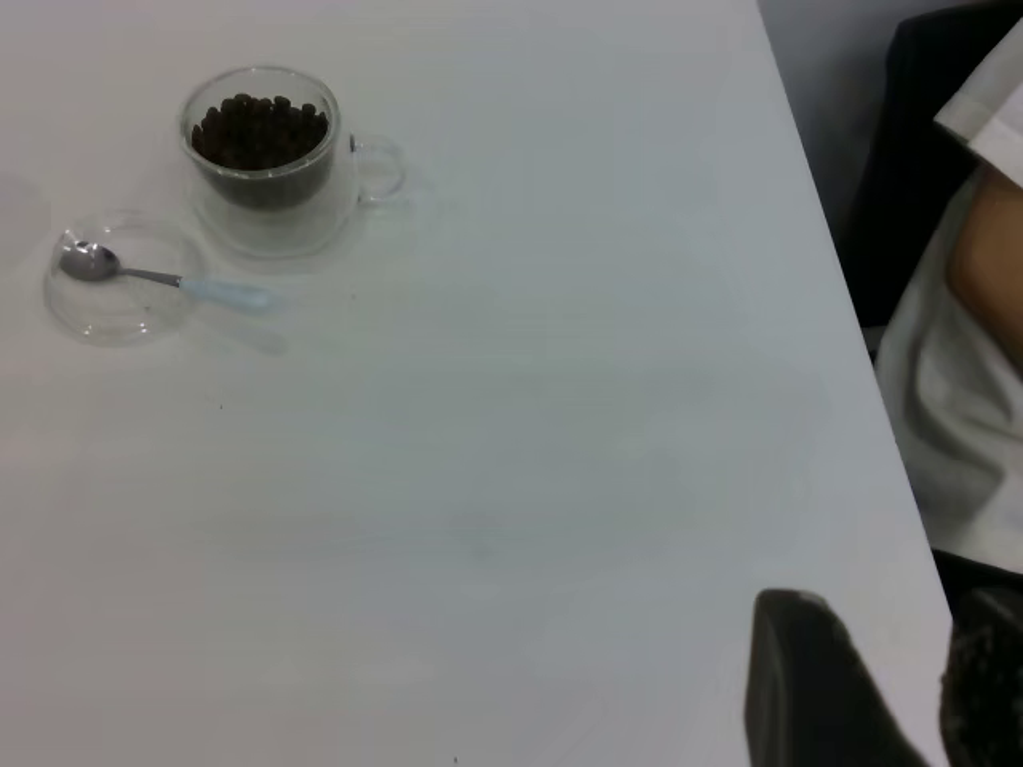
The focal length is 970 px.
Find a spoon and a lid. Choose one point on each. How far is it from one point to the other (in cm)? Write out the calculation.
Spoon: at (87, 262), depth ≈ 56.7 cm
Lid: at (119, 310), depth ≈ 55.6 cm
Gap in the image plane ≈ 3.6 cm
Depth gap = 56.7 - 55.6 = 1.1 cm
Total distance = sqrt(gap in the image plane^2 + depth gap^2) = sqrt(3.6^2 + 1.1^2) = 3.8 cm
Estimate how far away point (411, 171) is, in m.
0.626
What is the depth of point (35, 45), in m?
0.663
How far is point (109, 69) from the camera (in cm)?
65.5
